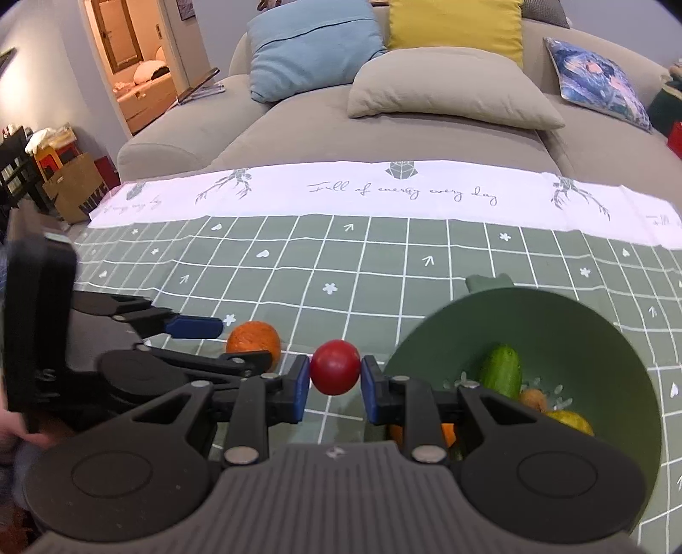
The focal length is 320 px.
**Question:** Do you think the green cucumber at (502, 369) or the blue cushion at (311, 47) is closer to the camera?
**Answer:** green cucumber

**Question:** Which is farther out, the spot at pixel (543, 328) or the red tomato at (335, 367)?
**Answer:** spot at pixel (543, 328)

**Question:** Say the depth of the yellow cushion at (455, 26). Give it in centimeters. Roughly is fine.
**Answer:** 67

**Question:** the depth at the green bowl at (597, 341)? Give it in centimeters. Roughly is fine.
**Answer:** 17

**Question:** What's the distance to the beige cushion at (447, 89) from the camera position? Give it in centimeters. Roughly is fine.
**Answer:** 51

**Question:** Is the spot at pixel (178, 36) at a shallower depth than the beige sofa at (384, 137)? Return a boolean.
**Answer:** false

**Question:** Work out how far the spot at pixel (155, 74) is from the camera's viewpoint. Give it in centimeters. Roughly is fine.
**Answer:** 301

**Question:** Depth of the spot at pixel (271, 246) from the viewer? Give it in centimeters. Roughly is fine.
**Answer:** 39

